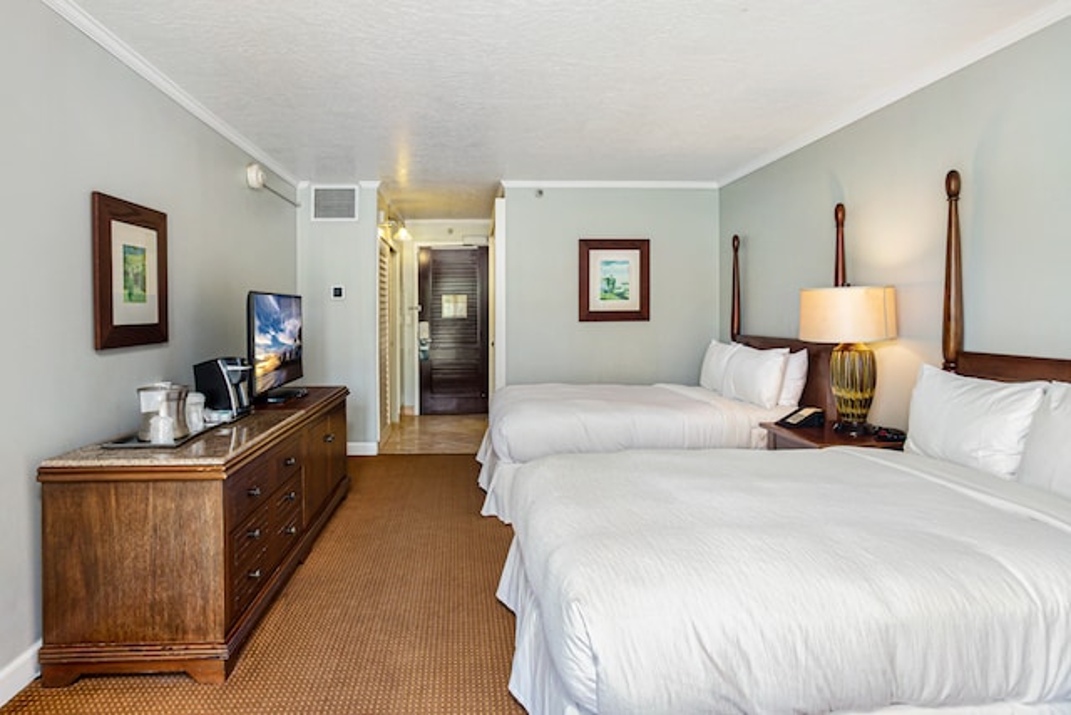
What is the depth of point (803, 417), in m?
3.457
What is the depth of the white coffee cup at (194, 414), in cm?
266.2
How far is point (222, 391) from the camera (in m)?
3.072
